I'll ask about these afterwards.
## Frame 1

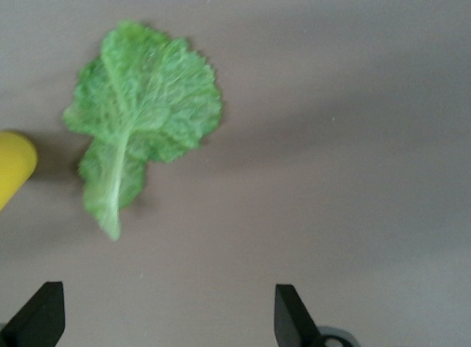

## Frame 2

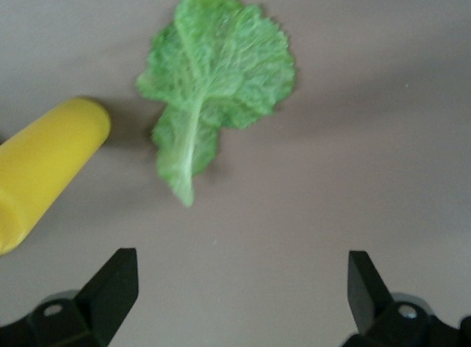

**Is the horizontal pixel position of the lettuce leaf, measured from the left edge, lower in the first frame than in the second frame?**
yes

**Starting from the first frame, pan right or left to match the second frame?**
left

